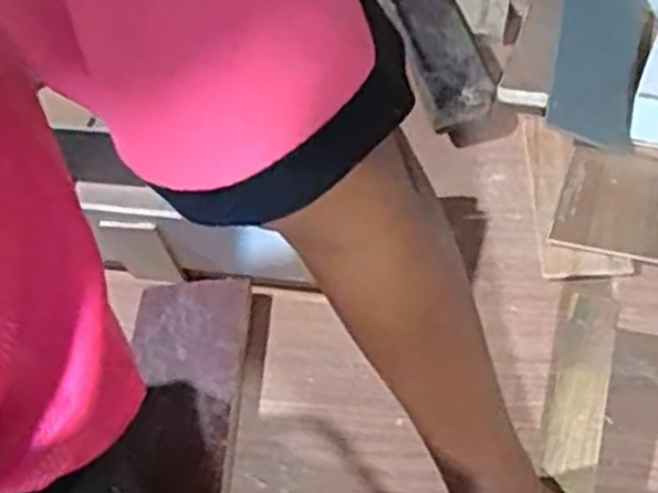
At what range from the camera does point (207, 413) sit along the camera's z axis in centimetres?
63.2

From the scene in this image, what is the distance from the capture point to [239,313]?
27.58 inches

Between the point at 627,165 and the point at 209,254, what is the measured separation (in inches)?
14.91

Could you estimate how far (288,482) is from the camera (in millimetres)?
606

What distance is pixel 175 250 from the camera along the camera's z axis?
0.714m

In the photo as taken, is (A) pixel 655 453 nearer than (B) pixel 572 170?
Yes

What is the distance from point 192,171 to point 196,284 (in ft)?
1.626

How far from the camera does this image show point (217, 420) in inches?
24.75

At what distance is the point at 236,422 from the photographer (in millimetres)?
629

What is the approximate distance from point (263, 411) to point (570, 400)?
24.0 centimetres

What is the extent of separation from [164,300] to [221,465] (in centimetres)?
17.2

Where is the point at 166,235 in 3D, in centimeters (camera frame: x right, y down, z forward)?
(-13.5, -0.8, 70.1)

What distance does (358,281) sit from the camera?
0.342 m

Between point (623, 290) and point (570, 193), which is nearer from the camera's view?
point (623, 290)

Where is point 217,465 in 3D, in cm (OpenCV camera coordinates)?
(-8.2, 16.2, 60.7)

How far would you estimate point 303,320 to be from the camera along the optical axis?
70.0cm

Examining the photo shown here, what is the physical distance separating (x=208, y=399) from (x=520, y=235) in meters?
0.301

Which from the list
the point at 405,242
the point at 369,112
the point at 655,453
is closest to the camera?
the point at 369,112

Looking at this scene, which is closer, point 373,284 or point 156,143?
point 156,143

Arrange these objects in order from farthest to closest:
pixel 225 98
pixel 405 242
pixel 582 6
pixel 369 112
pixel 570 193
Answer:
1. pixel 582 6
2. pixel 570 193
3. pixel 405 242
4. pixel 369 112
5. pixel 225 98

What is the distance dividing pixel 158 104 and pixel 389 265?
0.487 ft

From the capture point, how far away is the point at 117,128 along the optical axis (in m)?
0.234

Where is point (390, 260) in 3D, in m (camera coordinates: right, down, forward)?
(0.026, 0.006, 0.337)
